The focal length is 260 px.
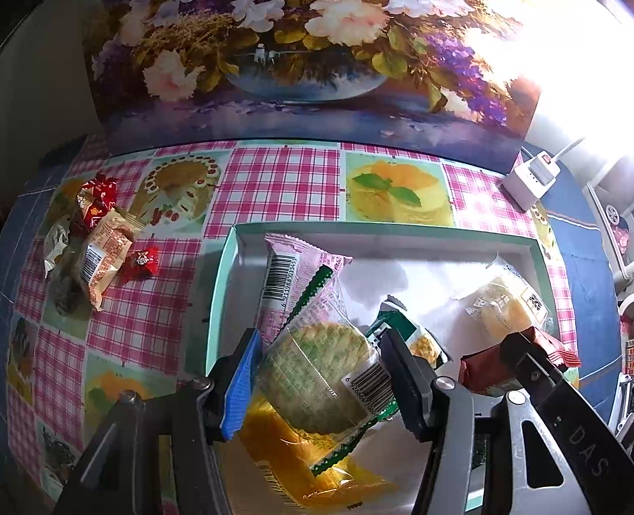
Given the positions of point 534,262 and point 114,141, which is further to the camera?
point 114,141

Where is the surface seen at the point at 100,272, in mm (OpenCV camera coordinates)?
(-205, 11, 180)

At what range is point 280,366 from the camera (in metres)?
0.10

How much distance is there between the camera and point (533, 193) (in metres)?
0.22

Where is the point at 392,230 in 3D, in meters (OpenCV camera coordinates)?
(0.059, -0.021, 0.197)

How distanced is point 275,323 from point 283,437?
0.224 ft

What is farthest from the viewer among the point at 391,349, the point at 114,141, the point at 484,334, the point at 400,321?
the point at 114,141

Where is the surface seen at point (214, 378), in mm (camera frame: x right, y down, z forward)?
(-35, 41, 76)

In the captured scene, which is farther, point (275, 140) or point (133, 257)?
point (275, 140)

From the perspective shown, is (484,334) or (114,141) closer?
(484,334)

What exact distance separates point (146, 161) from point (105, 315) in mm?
207

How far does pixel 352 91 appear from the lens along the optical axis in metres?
0.23

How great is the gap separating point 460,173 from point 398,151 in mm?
81

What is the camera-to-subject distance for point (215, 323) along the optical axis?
0.16 m

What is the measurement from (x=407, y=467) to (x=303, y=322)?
0.15 metres

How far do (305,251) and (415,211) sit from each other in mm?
126

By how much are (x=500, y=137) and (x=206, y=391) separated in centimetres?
36.4

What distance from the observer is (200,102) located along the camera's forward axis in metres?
0.24

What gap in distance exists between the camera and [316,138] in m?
0.28

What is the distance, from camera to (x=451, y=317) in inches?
7.40

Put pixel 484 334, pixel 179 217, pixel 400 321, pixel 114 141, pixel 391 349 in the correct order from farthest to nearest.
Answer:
pixel 114 141 → pixel 179 217 → pixel 484 334 → pixel 400 321 → pixel 391 349

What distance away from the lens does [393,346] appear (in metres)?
0.09

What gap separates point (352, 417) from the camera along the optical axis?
0.09m
